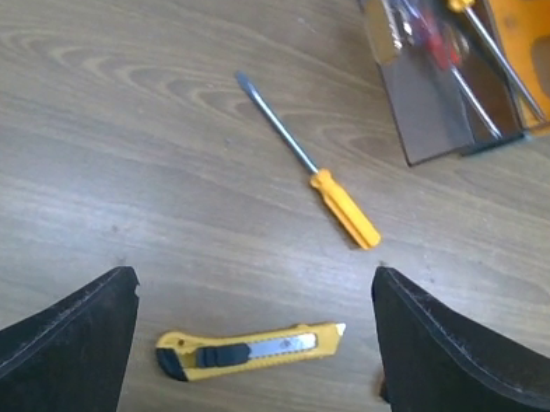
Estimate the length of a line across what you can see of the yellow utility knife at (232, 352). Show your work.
Physical span ≈ 12.5 cm
Opposite edges: (157, 357), (336, 347)
Span in pixels = √((336 - 157)² + (357 - 347)²) = 179 px
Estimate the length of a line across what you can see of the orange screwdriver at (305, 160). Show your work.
Physical span ≈ 16.1 cm
Opposite edges: (236, 73), (374, 246)
Span in pixels = √((374 - 236)² + (246 - 73)²) = 221 px
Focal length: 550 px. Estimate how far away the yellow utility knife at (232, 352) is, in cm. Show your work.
Distance from the camera = focal length × physical span / span in pixels = 550 × 12.5 / 179 = 38.4 cm
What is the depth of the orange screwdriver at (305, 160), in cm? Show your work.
Distance from the camera = focal length × physical span / span in pixels = 550 × 16.1 / 221 = 40.1 cm
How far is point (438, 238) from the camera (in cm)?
43.6
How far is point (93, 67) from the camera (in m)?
0.371
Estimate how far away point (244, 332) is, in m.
0.381
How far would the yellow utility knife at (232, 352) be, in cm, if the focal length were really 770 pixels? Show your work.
Distance from the camera = focal length × physical span / span in pixels = 770 × 12.5 / 179 = 53.8 cm
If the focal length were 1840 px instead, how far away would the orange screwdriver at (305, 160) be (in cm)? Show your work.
Distance from the camera = focal length × physical span / span in pixels = 1840 × 16.1 / 221 = 134.0 cm
